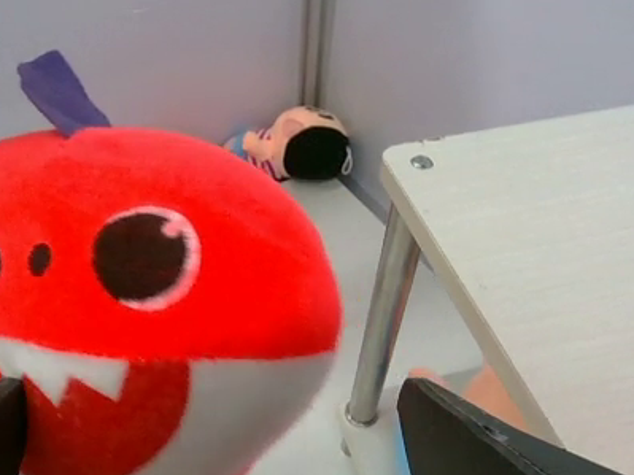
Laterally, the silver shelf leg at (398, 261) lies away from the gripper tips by eleven centimetres right.
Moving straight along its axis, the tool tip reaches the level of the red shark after one centimetre.
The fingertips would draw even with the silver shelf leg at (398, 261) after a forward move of twenty centimetres.
